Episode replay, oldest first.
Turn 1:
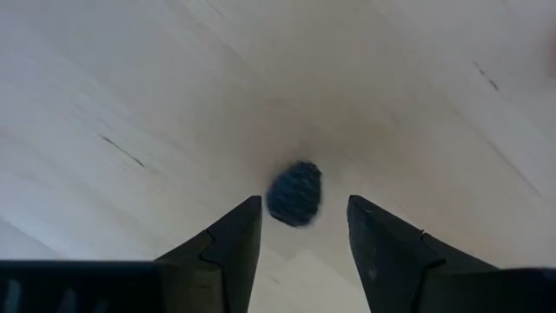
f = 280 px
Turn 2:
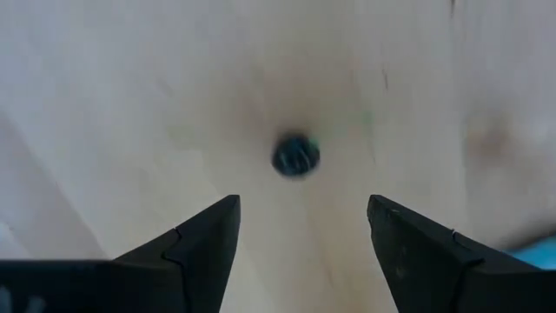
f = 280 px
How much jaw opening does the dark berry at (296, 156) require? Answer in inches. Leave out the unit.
1.1

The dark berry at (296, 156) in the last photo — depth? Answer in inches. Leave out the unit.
6.3

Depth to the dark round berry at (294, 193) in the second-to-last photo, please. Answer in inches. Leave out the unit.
5.0

